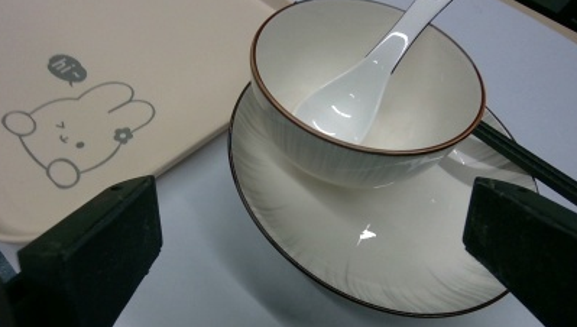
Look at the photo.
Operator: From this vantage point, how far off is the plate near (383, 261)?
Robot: 16.0 cm.
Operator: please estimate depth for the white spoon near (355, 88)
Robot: 18.7 cm.
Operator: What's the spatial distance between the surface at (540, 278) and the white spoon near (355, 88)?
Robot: 13.8 cm.
